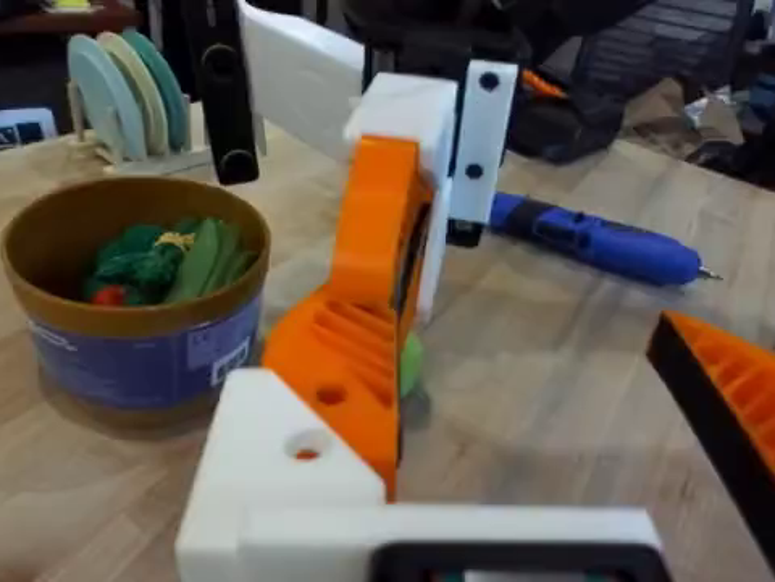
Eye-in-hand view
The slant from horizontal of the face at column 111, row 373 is 86°.
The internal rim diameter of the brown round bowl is 5in.
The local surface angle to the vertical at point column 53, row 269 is 14°.
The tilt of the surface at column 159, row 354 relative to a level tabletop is 87°.
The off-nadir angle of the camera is 55°.
